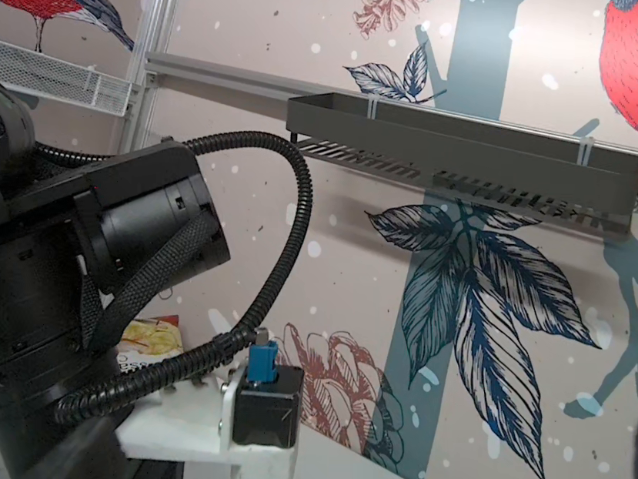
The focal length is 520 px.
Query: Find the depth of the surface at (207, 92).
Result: approx. 89.7 cm
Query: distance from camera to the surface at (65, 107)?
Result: approx. 86.6 cm
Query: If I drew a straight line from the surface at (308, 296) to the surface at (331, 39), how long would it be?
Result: approx. 37.0 cm
